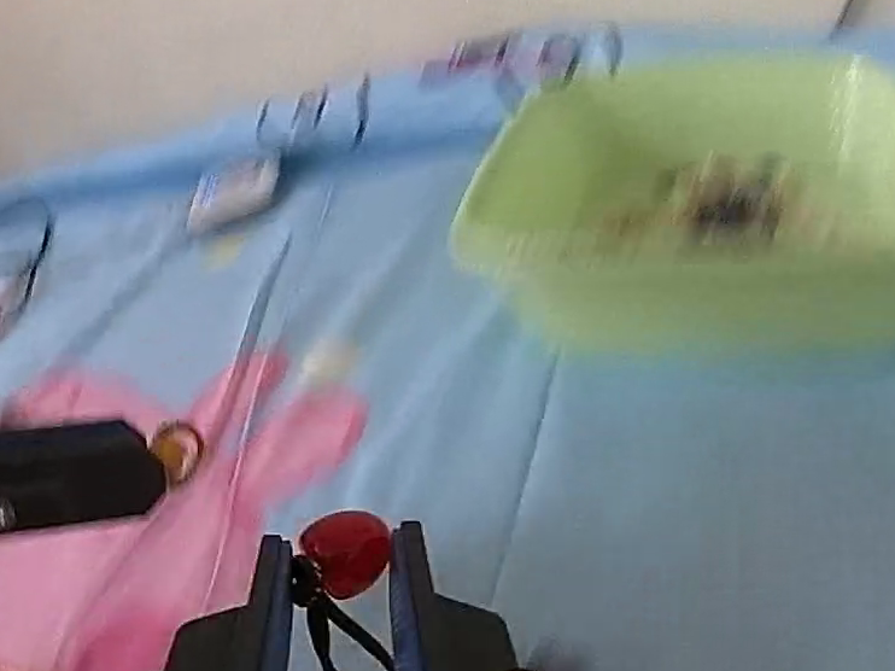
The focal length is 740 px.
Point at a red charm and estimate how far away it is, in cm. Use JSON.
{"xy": [349, 543], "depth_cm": 12.2}
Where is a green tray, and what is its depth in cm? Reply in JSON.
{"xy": [577, 211], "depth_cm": 31.4}
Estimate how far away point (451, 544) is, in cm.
20.8
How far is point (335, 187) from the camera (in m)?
0.428
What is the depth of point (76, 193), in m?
0.585
